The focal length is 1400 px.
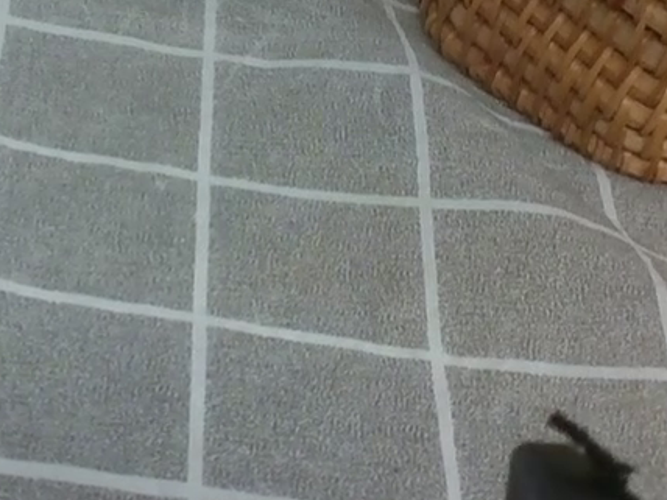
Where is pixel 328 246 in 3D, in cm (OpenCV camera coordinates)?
(-0.1, -0.1, 29.1)

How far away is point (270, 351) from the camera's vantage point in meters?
0.268

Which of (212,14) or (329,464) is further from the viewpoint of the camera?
(212,14)

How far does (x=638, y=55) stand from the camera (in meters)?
0.317

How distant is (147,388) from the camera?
0.253 m

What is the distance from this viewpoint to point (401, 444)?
263 mm

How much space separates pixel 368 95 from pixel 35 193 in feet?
0.282

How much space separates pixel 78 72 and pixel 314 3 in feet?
0.216

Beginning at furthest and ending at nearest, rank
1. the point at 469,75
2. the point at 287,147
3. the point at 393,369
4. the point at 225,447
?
the point at 469,75
the point at 287,147
the point at 393,369
the point at 225,447

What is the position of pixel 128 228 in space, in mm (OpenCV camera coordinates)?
(-41, -4, 278)

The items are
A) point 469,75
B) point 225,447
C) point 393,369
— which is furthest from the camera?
point 469,75

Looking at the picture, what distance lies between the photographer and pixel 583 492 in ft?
0.344

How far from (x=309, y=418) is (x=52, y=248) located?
0.059 m

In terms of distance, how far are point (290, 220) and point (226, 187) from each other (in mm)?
15

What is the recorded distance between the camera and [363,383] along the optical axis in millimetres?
270

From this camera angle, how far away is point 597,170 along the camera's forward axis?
335 mm

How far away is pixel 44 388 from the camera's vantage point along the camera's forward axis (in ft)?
0.808

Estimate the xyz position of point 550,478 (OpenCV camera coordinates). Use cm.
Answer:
(1.6, 1.7, 10.7)

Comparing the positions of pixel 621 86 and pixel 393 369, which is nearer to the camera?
pixel 393 369

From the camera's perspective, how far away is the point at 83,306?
0.859 feet

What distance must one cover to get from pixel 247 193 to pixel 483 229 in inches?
2.02

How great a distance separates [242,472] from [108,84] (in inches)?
3.93
